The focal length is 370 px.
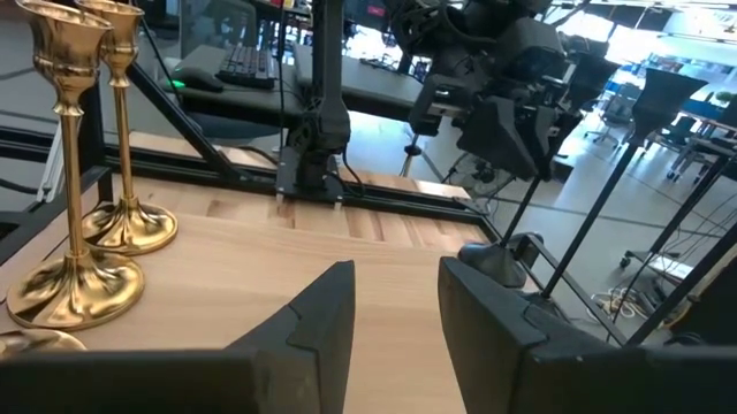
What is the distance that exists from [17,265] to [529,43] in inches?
15.92

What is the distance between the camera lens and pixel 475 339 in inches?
3.20

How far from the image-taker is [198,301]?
0.821 ft

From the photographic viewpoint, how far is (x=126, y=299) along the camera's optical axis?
0.227 metres

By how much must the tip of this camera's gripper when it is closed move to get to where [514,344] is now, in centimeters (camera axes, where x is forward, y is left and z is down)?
(-4.4, -1.5, 0.5)

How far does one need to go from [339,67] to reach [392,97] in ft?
1.456

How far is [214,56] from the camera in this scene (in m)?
1.169

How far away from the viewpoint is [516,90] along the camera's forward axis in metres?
0.347

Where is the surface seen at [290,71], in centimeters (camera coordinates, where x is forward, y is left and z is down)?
(126.7, 25.4, -46.6)

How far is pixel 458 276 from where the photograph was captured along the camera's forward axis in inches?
3.56

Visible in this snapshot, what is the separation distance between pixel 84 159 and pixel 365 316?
0.565m

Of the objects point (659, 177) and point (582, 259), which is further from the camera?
point (659, 177)

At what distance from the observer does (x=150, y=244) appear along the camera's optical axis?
277mm

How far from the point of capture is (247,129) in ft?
3.295

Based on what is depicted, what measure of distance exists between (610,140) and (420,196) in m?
5.357

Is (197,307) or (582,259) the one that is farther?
(582,259)

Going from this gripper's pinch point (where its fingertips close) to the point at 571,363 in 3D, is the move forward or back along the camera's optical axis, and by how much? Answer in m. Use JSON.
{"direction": "back", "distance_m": 0.058}

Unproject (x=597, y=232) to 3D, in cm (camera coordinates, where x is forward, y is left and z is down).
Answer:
(316.0, -197.5, 20.6)

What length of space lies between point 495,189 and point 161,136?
2.561m

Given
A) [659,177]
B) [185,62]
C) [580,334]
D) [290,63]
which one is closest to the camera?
[580,334]

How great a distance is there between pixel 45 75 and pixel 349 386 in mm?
223

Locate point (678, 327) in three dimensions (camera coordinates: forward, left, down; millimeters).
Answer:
(2040, -1732, 655)

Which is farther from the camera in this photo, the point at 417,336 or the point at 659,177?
the point at 659,177

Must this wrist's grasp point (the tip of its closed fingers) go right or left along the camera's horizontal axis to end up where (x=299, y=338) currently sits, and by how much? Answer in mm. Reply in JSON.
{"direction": "left", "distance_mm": 21}

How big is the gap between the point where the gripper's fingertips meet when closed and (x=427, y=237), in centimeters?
59.9

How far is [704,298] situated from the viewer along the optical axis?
6.374 ft

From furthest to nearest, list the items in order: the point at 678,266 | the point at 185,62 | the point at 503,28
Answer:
1. the point at 678,266
2. the point at 185,62
3. the point at 503,28
